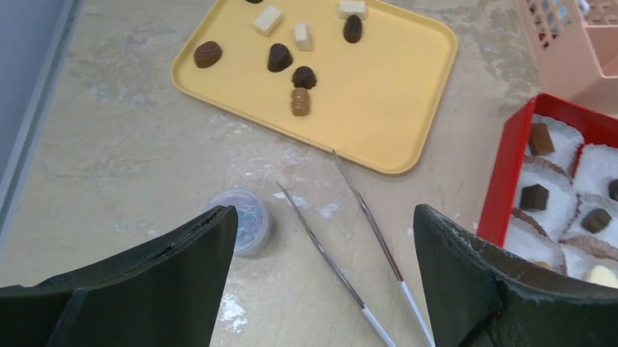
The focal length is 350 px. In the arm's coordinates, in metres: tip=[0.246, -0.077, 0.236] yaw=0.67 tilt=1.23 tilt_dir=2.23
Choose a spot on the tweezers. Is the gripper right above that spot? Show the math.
Tweezers: pixel (370, 217)
Where the gripper would land: (325, 265)
Gap right in the picture ≈ 0.046 m
Gap up in the picture ≈ 0.047 m
Picture right, in the arm's axes = (cos(yaw), sin(yaw)) = (cos(0.67), sin(0.67)) = (0.784, 0.621)
Picture up, in the arm's axes = (-sin(yaw), cos(yaw)) = (-0.621, 0.784)
Move = gap right · picture right + gap up · picture up = 0.046 · (0.784, 0.621) + 0.047 · (-0.621, 0.784) = (0.007, 0.065) m
New position = tip + move = (0.246, -0.077) + (0.007, 0.065) = (0.253, -0.012) m
Length of the move = √(0.007² + 0.065²) = 0.065 m
Lined up (within 0.02 m)? 0.065 ≥ 0.02, so no
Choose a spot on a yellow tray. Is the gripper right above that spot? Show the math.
Yellow tray: pixel (400, 117)
Where the gripper would land: (325, 265)
Gap right in the picture ≈ 0.084 m
Gap up in the picture ≈ 0.166 m
Picture right, in the arm's axes = (cos(yaw), sin(yaw)) = (cos(0.67), sin(0.67)) = (0.784, 0.621)
Picture up, in the arm's axes = (-sin(yaw), cos(yaw)) = (-0.621, 0.784)
Move = gap right · picture right + gap up · picture up = 0.084 · (0.784, 0.621) + 0.166 · (-0.621, 0.784) = (-0.037, 0.182) m
New position = tip + move = (0.246, -0.077) + (-0.037, 0.182) = (0.209, 0.105) m
Length of the move = √((-0.037)² + 0.182²) = 0.186 m
Lined up (within 0.02 m)? 0.186 ≥ 0.02, so no
